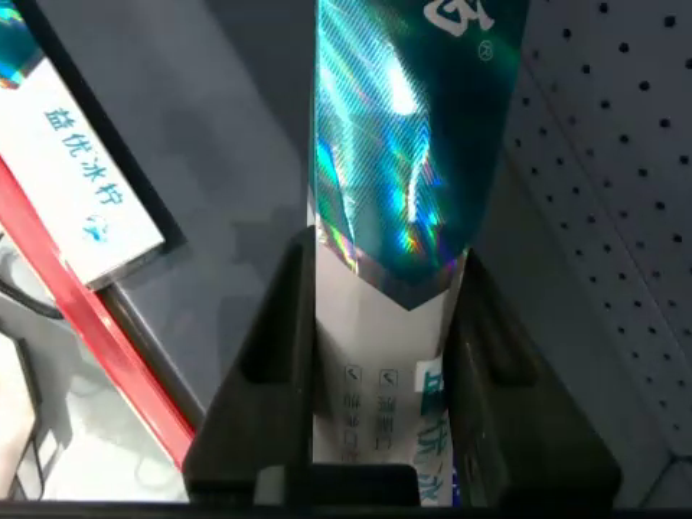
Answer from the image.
[INFO] pixel (237,284) depth value: 259 mm
[INFO] pixel (686,188) depth: 285 mm
[INFO] camera-to-pixel (609,420) distance: 381 mm
[INFO] pixel (231,229) depth (from camera): 263 mm
[INFO] measured depth of pixel (611,356): 385 mm
